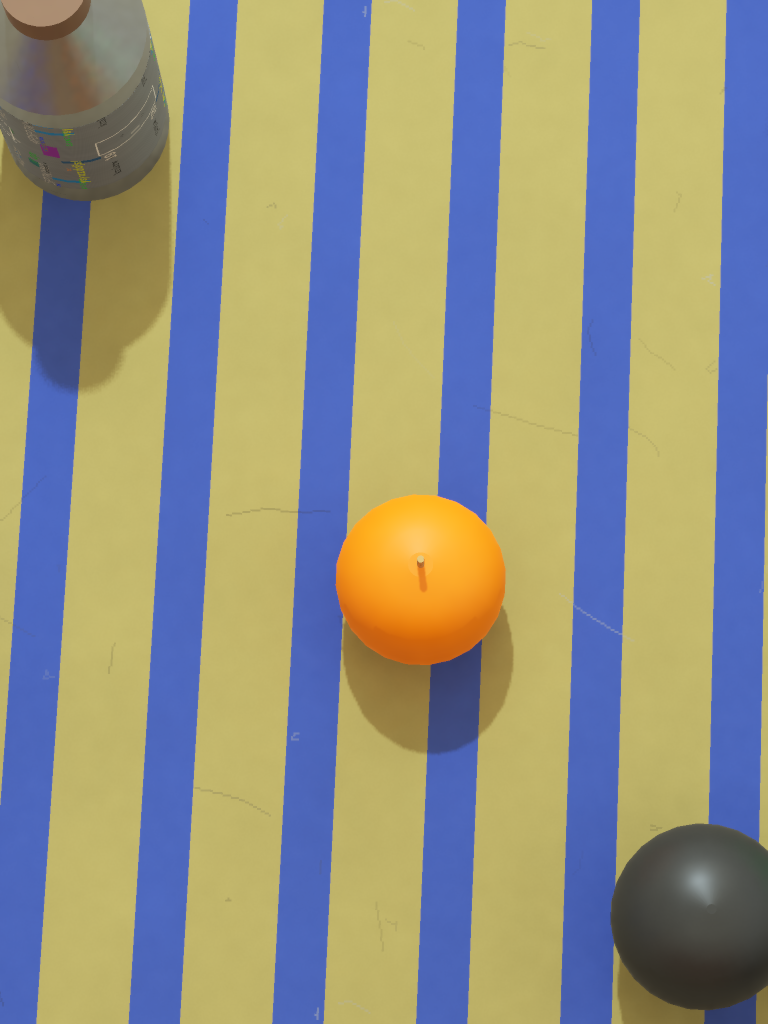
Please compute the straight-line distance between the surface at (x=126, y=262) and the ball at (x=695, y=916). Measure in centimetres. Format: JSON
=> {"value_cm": 33}
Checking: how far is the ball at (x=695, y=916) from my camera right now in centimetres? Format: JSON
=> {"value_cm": 104}
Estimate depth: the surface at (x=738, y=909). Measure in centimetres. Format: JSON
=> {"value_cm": 104}
